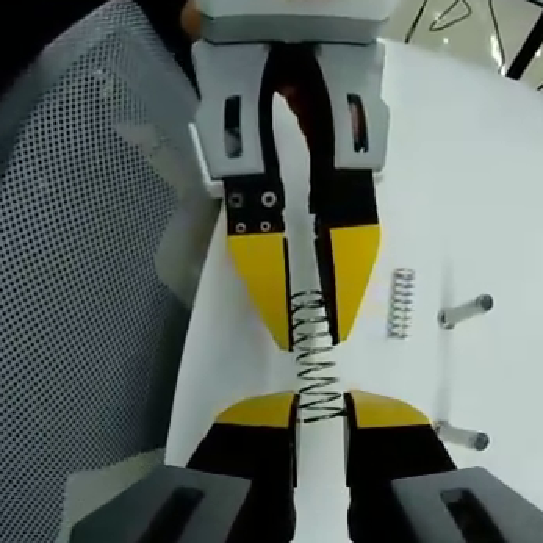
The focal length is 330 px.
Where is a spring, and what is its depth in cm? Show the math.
Position in the image: (402, 277)
Edges: (397, 337), (404, 268)
Span in the image = √((404 - 397)² + (337 - 268)²) = 69 px
Physical span ≈ 5.3 cm
Distance from the camera = focal length · physical span / span in the image = 330 · 5.3 / 69 = 25.3 cm
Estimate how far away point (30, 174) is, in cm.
12.4
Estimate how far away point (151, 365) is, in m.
0.222
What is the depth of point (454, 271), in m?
0.252
